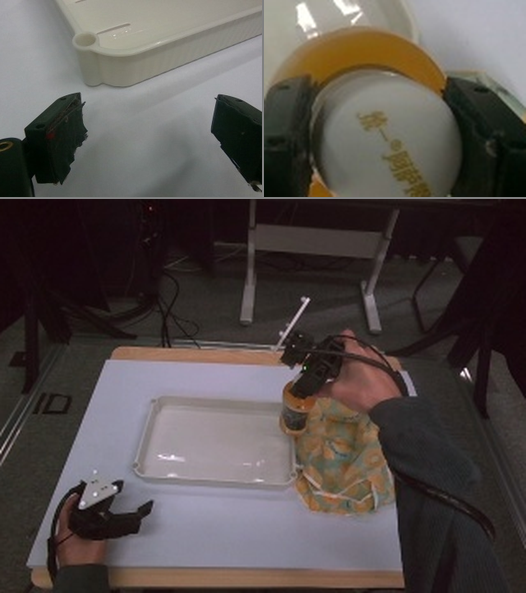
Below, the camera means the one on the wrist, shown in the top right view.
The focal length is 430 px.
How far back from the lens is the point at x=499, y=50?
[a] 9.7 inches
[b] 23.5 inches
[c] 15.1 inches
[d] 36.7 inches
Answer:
c
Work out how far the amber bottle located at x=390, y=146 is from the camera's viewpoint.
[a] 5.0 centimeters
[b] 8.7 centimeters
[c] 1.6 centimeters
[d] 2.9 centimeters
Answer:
b
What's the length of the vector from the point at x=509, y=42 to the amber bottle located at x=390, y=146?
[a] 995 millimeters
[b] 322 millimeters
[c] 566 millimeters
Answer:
b
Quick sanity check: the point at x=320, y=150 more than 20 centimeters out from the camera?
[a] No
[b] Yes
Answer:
a
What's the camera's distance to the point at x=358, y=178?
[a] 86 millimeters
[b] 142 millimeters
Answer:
a
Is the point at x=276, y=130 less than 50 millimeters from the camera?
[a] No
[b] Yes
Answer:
a
